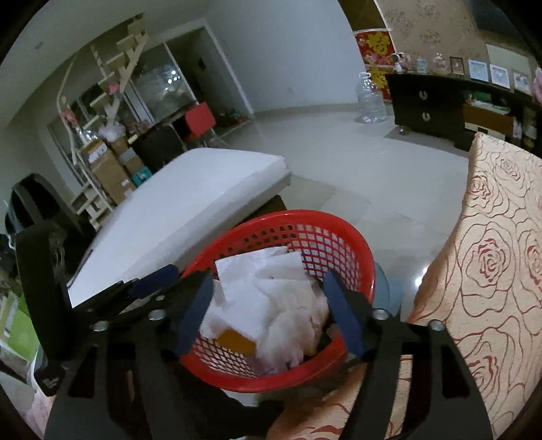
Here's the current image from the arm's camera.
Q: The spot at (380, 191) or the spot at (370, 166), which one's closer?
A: the spot at (380, 191)
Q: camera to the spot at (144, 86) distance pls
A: roughly 2313 millimeters
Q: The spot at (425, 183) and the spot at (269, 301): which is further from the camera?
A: the spot at (425, 183)
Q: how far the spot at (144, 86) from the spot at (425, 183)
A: roughly 3674 millimeters
